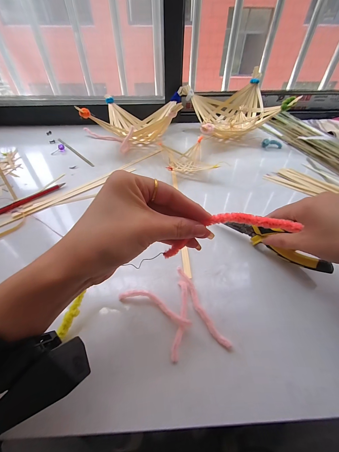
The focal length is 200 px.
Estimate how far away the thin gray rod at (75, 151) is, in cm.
48.3
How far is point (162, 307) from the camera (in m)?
0.217
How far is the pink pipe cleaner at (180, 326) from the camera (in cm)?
21.5
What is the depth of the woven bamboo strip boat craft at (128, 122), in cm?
49.3
